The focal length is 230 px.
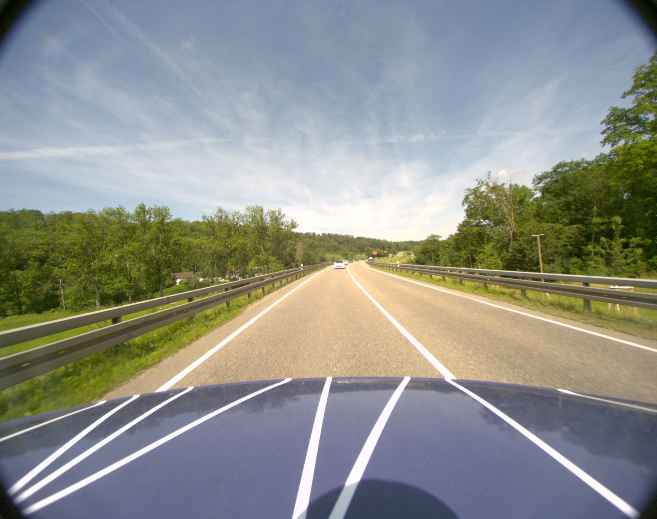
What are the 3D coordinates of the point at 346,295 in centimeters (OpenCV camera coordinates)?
(81, 156, 1087)

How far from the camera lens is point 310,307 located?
8222 mm

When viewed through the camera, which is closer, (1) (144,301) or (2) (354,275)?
(2) (354,275)

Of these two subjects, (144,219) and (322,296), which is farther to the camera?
(144,219)

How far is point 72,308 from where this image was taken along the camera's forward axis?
2107 inches

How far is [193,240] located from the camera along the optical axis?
2161 inches

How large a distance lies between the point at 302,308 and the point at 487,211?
153 feet

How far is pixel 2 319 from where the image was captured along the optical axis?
50.9 m

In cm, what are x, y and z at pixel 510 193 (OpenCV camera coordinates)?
(3178, -1205, 4054)

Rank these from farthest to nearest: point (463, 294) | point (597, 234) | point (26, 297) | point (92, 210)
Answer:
1. point (26, 297)
2. point (92, 210)
3. point (597, 234)
4. point (463, 294)

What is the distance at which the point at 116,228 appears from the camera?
165 ft

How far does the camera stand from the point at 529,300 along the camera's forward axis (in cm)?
792

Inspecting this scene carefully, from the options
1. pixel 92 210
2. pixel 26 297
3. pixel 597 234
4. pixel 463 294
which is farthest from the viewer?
pixel 26 297

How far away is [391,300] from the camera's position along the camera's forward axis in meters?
9.00

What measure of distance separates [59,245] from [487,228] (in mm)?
86888

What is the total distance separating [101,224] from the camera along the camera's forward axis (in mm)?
56241

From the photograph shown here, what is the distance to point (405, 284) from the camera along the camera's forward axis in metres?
14.1

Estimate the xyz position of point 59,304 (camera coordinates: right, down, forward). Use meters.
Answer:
(-70.42, 11.06, 60.09)

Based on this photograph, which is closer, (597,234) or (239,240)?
(597,234)

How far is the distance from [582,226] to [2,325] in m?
95.6

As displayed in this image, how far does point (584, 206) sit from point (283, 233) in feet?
177

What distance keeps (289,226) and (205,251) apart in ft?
72.1

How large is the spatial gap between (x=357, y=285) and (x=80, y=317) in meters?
61.3
